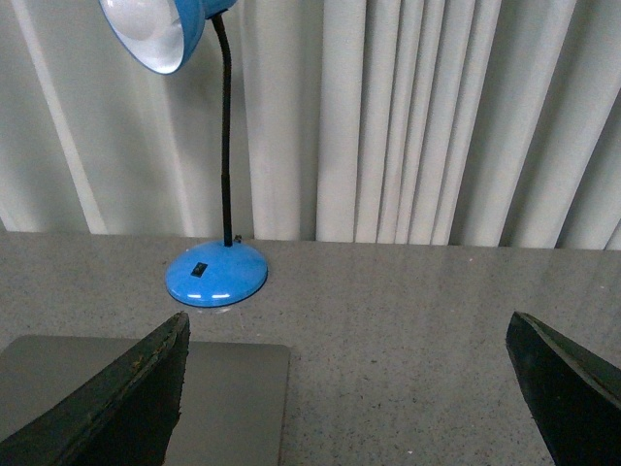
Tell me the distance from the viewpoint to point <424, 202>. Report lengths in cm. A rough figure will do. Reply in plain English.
About 59 centimeters.
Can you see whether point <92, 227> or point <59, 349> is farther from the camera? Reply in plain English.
Probably point <92, 227>.
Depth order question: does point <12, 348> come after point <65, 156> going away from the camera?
No
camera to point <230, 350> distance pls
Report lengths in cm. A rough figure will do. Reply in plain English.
The camera is 42 centimeters from point <230, 350>.
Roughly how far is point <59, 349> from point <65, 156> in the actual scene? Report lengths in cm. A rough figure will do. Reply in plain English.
That's roughly 35 centimeters.
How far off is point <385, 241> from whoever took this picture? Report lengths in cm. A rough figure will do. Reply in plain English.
It's about 63 centimeters away.
